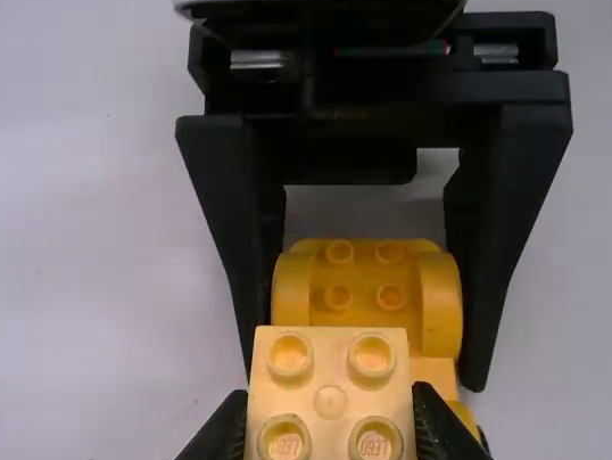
From the camera's viewpoint, the farther of point (353, 202) and point (102, 361) is point (353, 202).
From the look of it, point (540, 232) is 17.0 centimetres from the camera.
Depth-wise, of point (64, 236) and point (575, 245), the nearer is point (575, 245).
The camera depth at point (82, 402) is 15.0 centimetres.
Point (490, 401) sits 13.6 centimetres from the camera.
